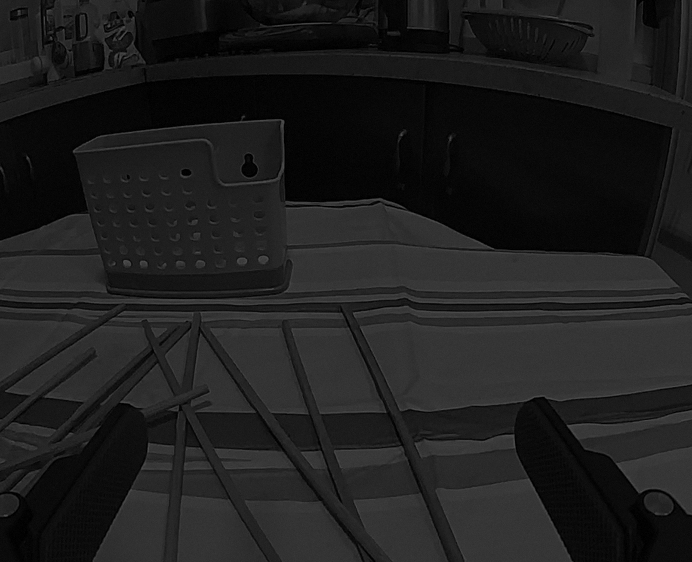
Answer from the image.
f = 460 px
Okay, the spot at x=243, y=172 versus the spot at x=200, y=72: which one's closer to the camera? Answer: The spot at x=243, y=172
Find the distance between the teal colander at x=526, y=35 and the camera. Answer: 77.4cm
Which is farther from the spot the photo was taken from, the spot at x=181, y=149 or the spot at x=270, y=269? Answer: The spot at x=270, y=269
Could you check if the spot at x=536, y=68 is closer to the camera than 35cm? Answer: No
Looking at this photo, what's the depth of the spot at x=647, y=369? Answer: 30.9cm
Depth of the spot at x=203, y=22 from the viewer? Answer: 101.0cm
